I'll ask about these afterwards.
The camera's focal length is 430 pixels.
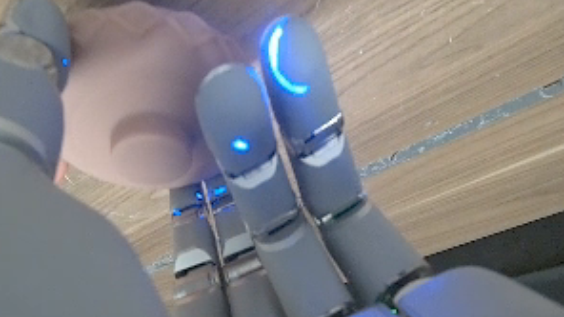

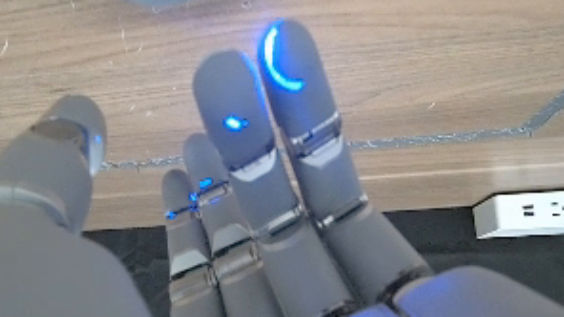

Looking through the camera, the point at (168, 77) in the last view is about twenty-eight centimetres away.
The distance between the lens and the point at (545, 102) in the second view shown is thirty-five centimetres.
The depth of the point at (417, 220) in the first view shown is forty-six centimetres.
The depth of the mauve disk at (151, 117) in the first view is thirteen centimetres.
